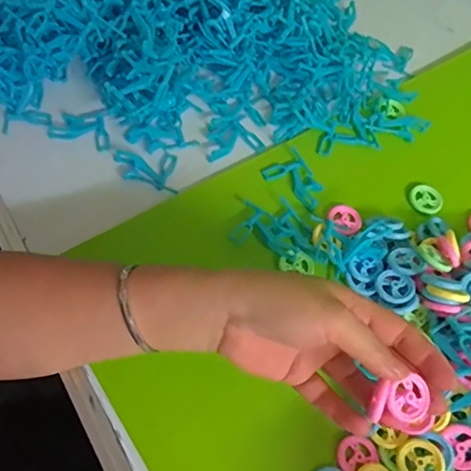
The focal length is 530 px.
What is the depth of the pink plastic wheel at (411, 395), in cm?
32.4
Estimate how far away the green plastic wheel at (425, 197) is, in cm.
48.9
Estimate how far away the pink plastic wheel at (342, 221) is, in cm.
47.0
